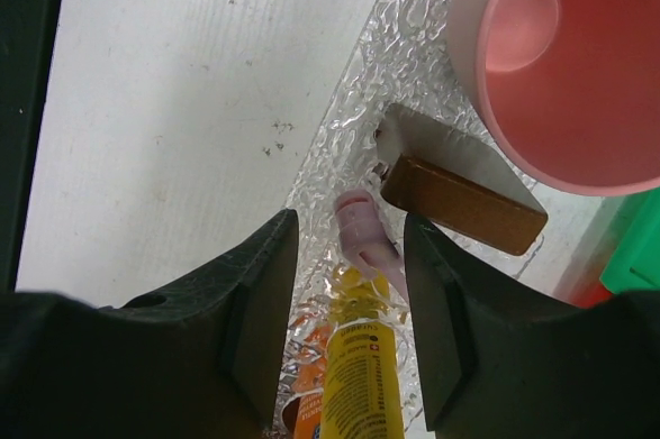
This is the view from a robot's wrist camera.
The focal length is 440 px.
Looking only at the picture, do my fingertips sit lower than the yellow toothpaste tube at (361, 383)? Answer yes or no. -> no
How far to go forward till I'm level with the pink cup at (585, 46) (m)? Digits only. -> 0.076
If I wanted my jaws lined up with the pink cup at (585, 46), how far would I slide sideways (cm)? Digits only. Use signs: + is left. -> -9.8
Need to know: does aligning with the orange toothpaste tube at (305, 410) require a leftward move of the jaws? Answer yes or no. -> yes
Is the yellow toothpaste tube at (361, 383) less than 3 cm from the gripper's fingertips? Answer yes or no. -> no
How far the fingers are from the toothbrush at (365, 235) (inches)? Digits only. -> 0.4
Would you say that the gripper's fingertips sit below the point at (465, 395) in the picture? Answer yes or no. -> no
